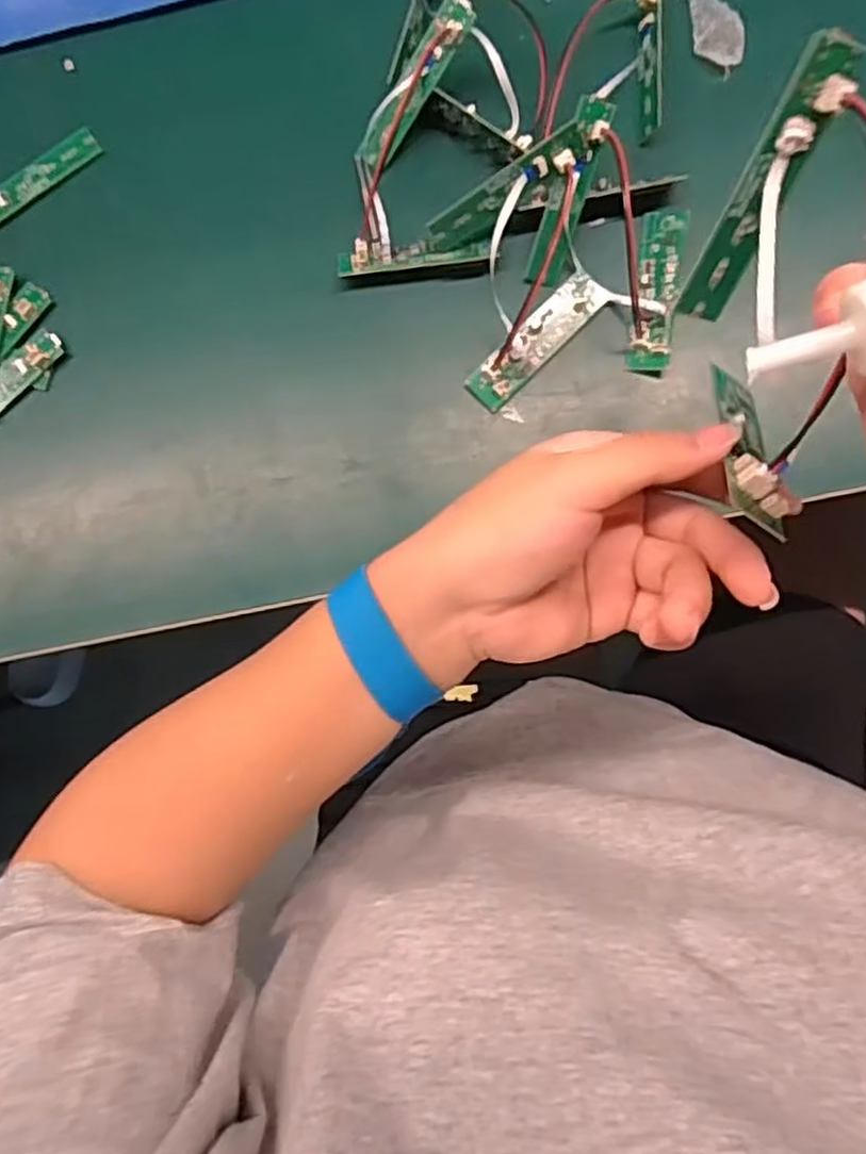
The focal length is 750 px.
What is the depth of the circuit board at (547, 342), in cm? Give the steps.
Endpoints: (596, 281), (477, 401)
Real size ~ 8.6 cm
Size in the image = sqrt((596 - 477)**2 + (401 - 281)**2) = 169 px
Depth = focal length * real size / size in the image = 750 * 8.6 / 169 = 38.2 cm
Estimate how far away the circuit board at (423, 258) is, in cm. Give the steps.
Endpoints: (338, 263), (488, 250)
Real size ~ 7.8 cm
Size in the image = sqrt((488 - 338)**2 + (263 - 250)**2) = 151 px
Depth = focal length * real size / size in the image = 750 * 7.8 / 151 = 38.7 cm
